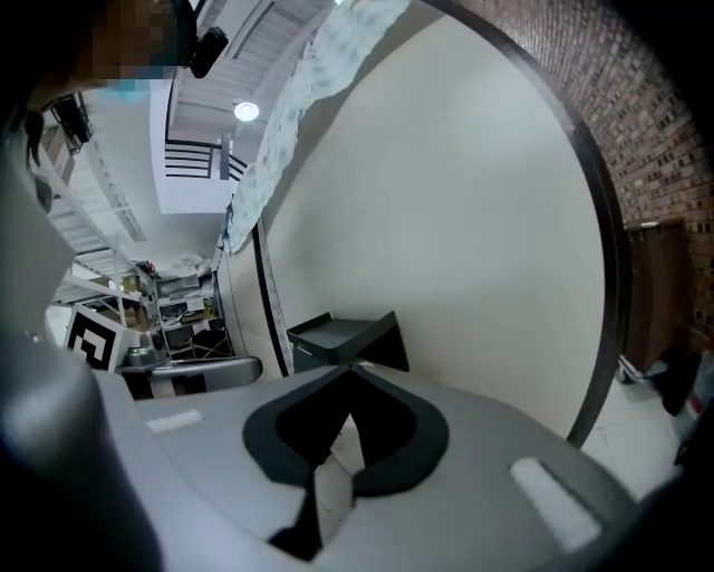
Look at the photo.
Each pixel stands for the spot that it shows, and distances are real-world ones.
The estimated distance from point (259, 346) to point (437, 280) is 1073 millimeters.
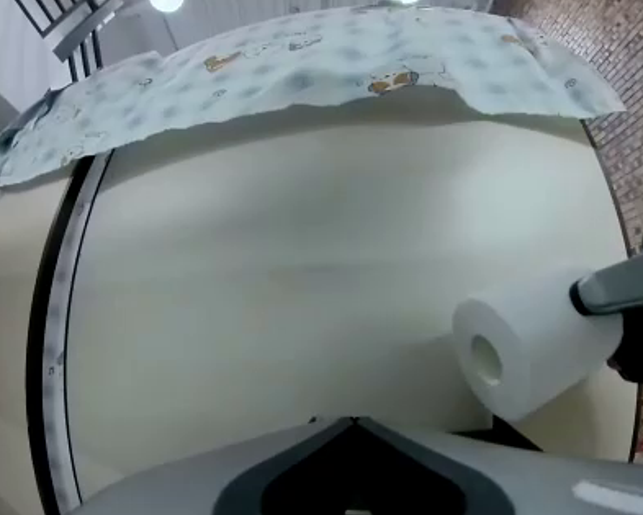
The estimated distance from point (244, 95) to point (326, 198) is 219 millimeters.
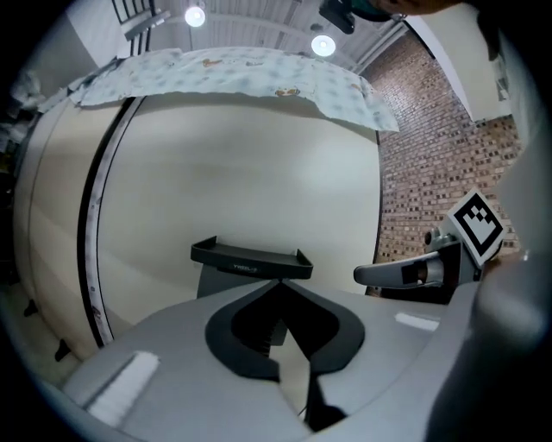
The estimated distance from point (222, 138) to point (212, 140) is 24 millimeters.
